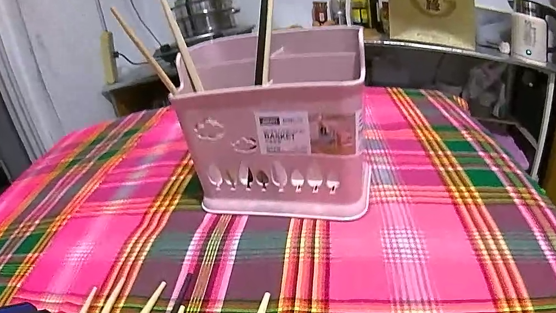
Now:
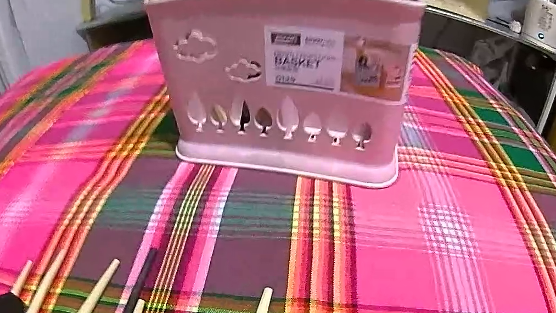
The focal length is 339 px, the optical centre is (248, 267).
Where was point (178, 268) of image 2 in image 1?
[207, 285]
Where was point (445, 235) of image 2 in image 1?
[400, 248]
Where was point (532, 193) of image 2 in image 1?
[487, 206]
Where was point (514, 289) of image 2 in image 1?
[459, 281]
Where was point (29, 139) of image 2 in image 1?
[80, 197]
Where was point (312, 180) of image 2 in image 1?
[301, 219]
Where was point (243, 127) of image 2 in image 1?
[249, 185]
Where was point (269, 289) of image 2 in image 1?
[268, 293]
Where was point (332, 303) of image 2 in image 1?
[311, 300]
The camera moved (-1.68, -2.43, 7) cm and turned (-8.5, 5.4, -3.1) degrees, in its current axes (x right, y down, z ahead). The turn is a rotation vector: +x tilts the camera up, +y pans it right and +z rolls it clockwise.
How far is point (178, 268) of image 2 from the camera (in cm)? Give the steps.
Same point in image 1: (207, 285)
Lens distortion: small
Corrected for the turn = (207, 285) rotated by (8.5, -5.4, 3.1) degrees = (174, 231)
Parallax in y = 231 - 268 = -37 px
Pixels from centre = 231 - 267 = -36 px
Depth = (focal length · move down - pixels from centre · move ahead) / parallax = (339 · (-2.43) - (-36) · 7) / (-37) = (-823.77 - (-252)) / (-37) = -571.77 / (-37) = 15.5 cm
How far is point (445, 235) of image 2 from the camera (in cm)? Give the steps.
Same point in image 1: (400, 248)
Lens distortion: too large to triangulate
Depth by eye ≈ 15.9 cm
